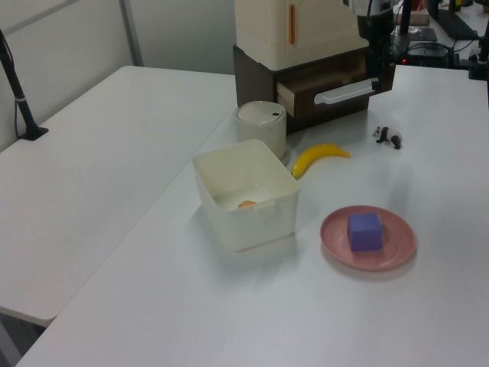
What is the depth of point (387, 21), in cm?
97.0
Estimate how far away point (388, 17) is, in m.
0.966
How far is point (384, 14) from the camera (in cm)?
97.2
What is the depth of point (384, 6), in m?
0.940
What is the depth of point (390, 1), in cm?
94.2
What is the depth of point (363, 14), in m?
0.960
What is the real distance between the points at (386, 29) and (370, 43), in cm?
4.3
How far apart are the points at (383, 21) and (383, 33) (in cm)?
2.6
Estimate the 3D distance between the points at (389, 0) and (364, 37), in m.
0.092
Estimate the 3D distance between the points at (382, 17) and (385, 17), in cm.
0.6
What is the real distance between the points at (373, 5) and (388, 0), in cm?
3.2
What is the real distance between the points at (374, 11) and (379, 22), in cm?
3.1
